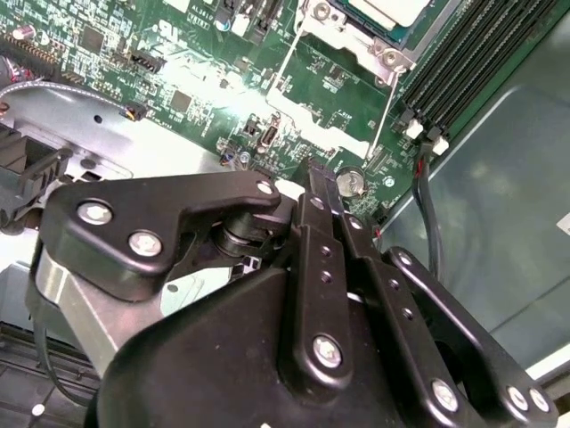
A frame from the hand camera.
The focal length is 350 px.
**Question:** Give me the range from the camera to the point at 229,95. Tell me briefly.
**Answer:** Looks like 21.8 centimeters.

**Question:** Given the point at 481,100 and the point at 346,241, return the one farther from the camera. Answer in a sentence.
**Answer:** The point at 481,100 is the farther one.

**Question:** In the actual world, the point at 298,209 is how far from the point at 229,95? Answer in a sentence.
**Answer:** They're about 12.9 centimeters apart.

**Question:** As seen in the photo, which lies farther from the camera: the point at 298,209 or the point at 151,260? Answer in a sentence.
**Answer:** The point at 298,209 sits farther back.

